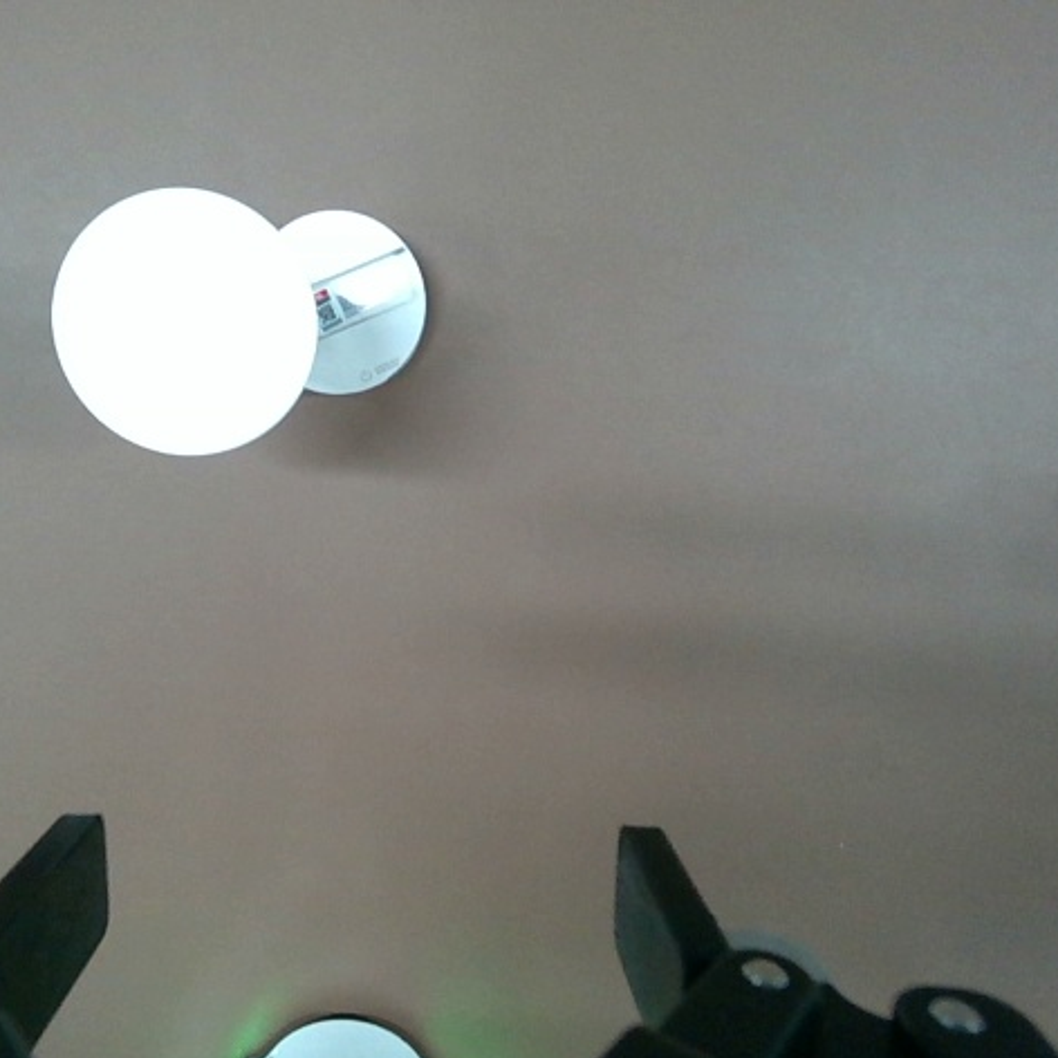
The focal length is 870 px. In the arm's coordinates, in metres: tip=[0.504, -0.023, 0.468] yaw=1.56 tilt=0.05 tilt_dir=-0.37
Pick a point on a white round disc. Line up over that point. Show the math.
White round disc: pixel (182, 312)
Spot straight below the gripper: (415, 543)
Error right in the image ≈ -0.095 m
Error up in the image ≈ 0.137 m
Image right, in the arm's axes = (cos(yaw), sin(yaw)) = (cos(1.56), sin(1.56)) = (0.011, 1.000)
Image up, in the arm's axes = (-sin(yaw), cos(yaw)) = (-1.000, 0.011)
Move = error right · image right + error up · image up = -0.095 · (0.011, 1.000) + 0.137 · (-1.000, 0.011) = (-0.138, -0.093) m
Goal = tip + move = (0.504, -0.023) + (-0.138, -0.093) = (0.366, -0.116) m
Length of the move = √((-0.138)² + (-0.093)²) = 0.166 m
Lined up to begin with (within 0.02 m)? 0.166 ≥ 0.02, so no
